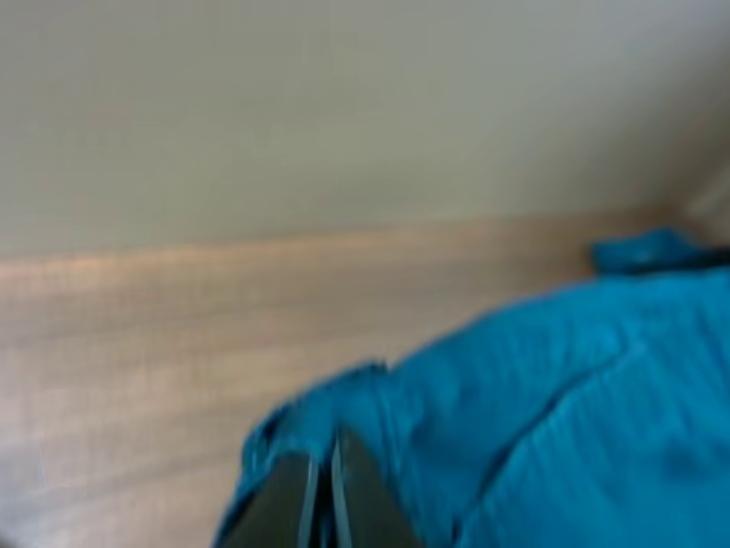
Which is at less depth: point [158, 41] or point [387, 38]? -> point [158, 41]
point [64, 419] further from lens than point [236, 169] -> no
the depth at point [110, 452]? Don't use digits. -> thirty-six centimetres
